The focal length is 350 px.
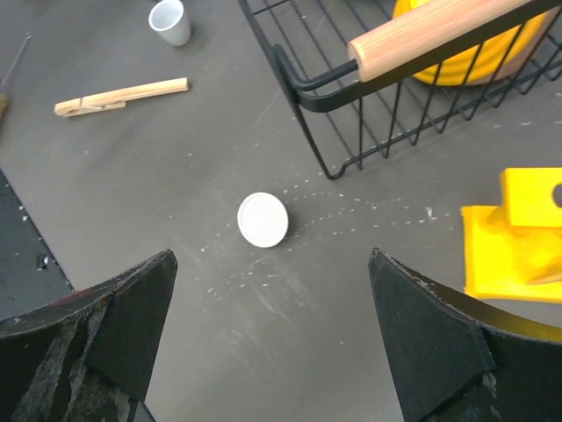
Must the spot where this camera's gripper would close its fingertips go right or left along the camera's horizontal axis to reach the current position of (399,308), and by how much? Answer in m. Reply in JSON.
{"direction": "right", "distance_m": 0.043}

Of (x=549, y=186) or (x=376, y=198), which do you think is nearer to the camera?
(x=549, y=186)

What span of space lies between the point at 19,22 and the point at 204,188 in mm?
444

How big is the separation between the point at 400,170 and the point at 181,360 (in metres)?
0.28

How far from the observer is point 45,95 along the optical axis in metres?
0.47

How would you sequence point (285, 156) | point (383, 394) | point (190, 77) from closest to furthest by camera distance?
1. point (383, 394)
2. point (285, 156)
3. point (190, 77)

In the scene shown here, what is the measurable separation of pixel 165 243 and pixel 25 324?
0.29 meters

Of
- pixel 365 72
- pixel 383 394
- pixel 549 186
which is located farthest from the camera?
pixel 383 394

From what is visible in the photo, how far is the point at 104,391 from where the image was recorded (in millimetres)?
89

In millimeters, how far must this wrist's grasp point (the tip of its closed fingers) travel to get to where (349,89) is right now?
106

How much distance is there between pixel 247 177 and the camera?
363 mm

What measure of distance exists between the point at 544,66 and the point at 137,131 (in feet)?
1.39

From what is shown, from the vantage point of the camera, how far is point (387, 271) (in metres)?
0.13

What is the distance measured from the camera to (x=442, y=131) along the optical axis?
0.30 meters

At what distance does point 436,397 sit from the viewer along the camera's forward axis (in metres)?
0.09

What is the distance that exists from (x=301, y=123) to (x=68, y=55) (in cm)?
43.1

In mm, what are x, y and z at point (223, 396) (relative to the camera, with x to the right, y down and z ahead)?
(-51, 163, 305)

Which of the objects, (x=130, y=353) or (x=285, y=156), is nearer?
(x=130, y=353)

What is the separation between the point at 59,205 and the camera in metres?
0.41

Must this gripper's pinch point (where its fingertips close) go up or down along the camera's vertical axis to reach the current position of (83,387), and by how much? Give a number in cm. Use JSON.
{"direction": "down", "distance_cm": 2.0}

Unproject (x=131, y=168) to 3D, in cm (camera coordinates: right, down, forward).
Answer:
(-17.4, -5.3, 39.9)

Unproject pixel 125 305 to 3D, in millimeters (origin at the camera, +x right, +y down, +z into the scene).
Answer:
(-46, 27, 101)

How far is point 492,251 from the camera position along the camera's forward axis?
10.89 inches

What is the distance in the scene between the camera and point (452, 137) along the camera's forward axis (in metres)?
0.33

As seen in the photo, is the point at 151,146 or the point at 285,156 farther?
the point at 151,146

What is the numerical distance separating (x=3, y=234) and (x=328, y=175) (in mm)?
394

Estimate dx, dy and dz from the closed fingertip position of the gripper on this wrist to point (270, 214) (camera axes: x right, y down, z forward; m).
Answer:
(-0.007, -0.019, 0.176)
